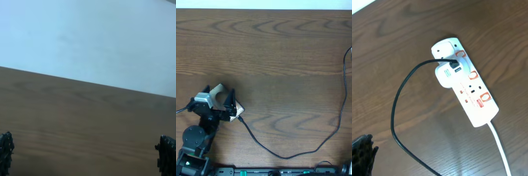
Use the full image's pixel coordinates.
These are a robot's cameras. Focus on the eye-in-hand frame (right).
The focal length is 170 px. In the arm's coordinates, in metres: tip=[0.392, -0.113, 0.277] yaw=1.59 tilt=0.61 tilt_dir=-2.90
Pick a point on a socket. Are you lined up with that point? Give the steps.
Socket: at (472, 92)
Going straight down, the gripper lands at: (467, 119)
Gap right in the picture ≈ 0.013 m
Gap up in the picture ≈ 0.059 m
Picture right, in the arm's axes = (cos(yaw), sin(yaw)) = (cos(1.59), sin(1.59)) = (-0.019, 1.000)
Picture up, in the arm's axes = (-sin(yaw), cos(yaw)) = (-1.000, -0.019)
Move = gap right · picture right + gap up · picture up = 0.013 · (-0.019, 1.000) + 0.059 · (-1.000, -0.019) = (-0.059, 0.012) m
New position = tip + move = (0.392, -0.113) + (-0.059, 0.012) = (0.333, -0.101) m
Distance to move = √((-0.059)² + 0.012²) = 0.060 m
Lined up (within 0.02 m)? 0.060 ≥ 0.02, so no
